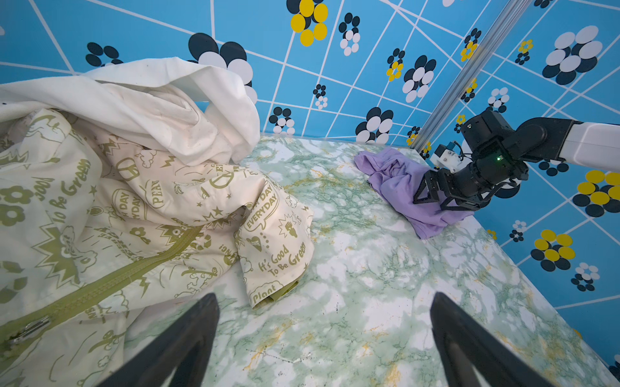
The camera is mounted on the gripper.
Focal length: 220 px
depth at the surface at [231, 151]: 0.384 m
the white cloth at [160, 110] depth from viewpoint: 0.269 m
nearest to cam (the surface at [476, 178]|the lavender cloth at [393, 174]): the surface at [476, 178]
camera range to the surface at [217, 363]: 0.257 m
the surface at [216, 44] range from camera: 0.456 m
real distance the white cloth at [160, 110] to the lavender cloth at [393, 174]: 0.543 m
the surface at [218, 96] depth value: 0.304 m
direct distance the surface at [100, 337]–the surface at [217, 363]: 0.120 m
